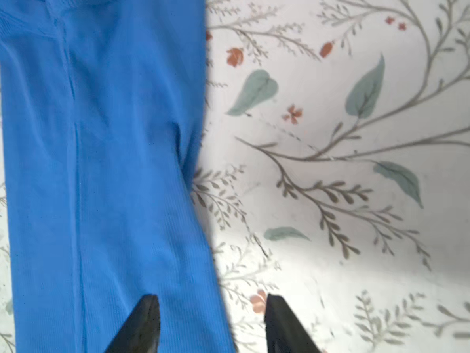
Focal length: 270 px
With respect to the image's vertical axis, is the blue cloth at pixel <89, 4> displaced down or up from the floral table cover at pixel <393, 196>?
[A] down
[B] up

[B] up

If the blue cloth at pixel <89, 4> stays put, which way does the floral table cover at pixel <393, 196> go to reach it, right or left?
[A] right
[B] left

[B] left

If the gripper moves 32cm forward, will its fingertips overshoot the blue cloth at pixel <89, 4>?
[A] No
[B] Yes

[B] Yes

